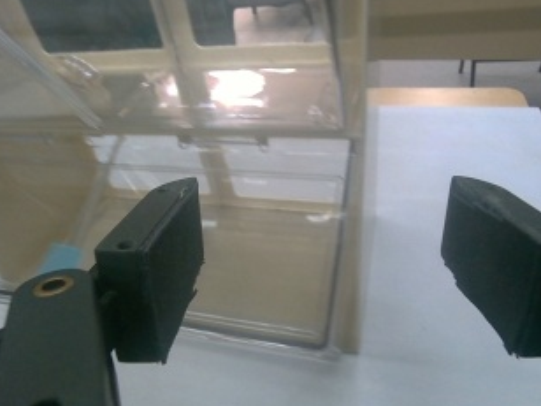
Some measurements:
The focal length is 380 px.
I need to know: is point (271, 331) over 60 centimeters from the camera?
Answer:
No.
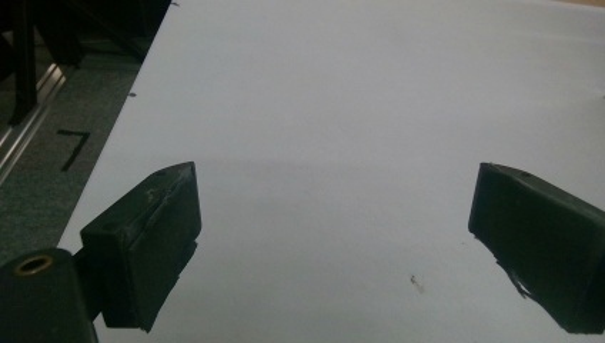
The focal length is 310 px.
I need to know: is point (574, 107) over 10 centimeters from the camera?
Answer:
Yes.
